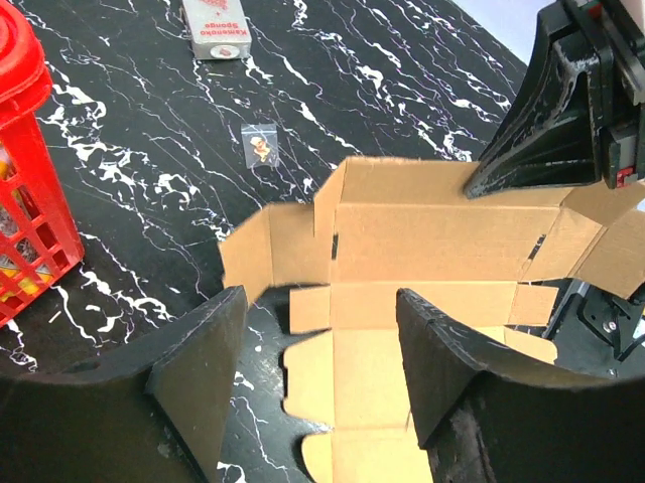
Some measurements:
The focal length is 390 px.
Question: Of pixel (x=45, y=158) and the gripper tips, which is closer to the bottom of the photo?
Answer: the gripper tips

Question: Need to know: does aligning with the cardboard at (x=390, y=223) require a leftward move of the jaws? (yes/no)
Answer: no

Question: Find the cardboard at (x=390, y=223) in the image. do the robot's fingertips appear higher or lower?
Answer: lower

